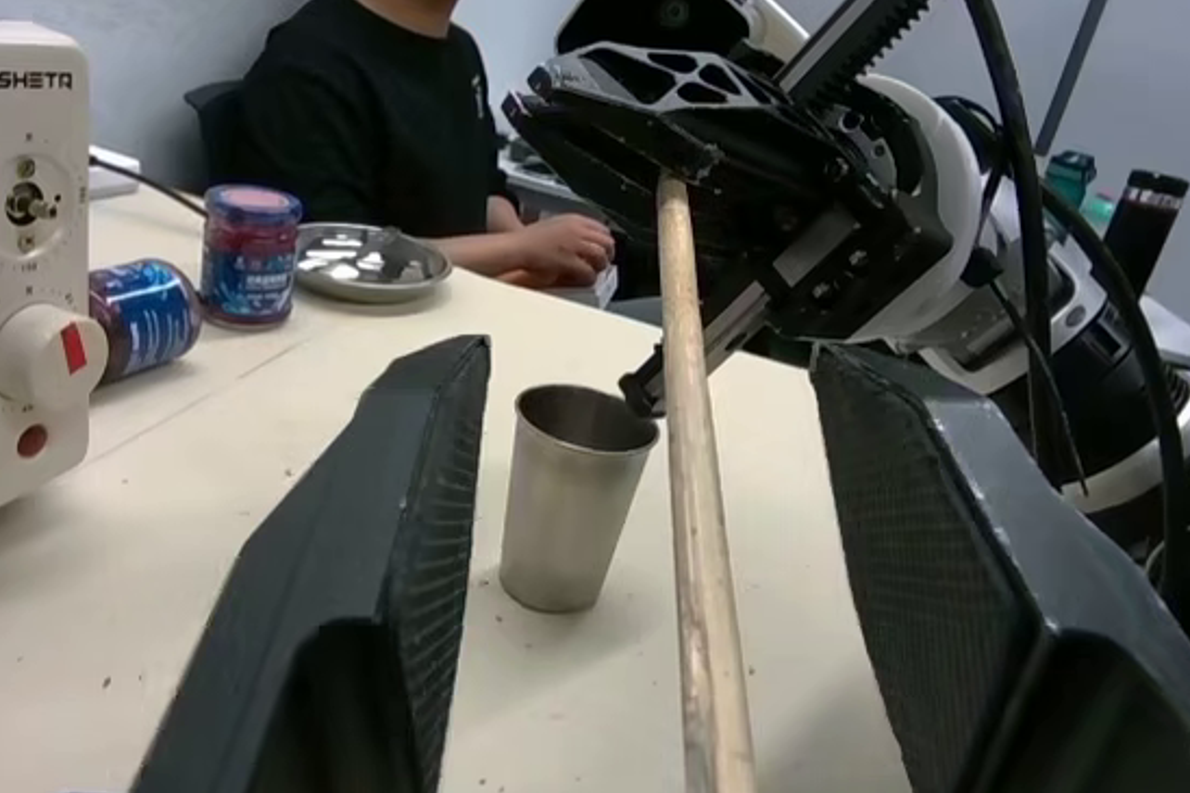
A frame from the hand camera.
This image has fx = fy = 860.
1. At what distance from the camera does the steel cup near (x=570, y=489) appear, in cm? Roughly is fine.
35 centimetres
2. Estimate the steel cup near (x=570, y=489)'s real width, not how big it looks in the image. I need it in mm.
49 millimetres
